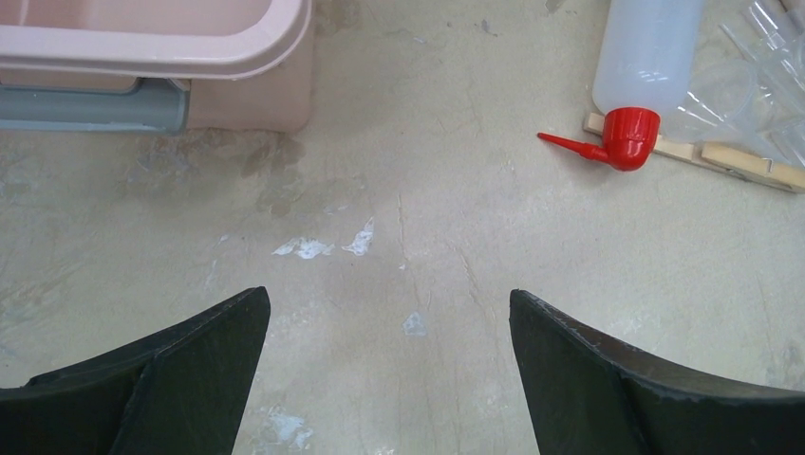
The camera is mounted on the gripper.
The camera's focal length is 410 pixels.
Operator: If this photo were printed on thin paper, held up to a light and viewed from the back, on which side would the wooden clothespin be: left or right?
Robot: left
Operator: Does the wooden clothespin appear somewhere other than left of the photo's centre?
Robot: yes
